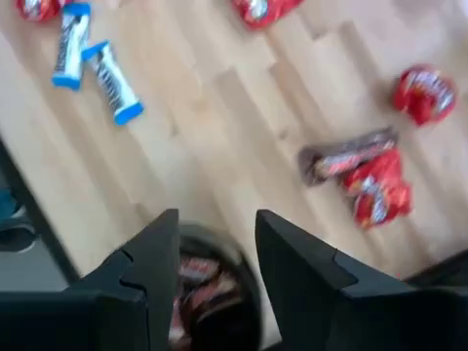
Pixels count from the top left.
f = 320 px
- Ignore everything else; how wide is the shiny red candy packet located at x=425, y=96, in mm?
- 62 millimetres
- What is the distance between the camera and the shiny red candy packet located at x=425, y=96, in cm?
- 31.6 centimetres
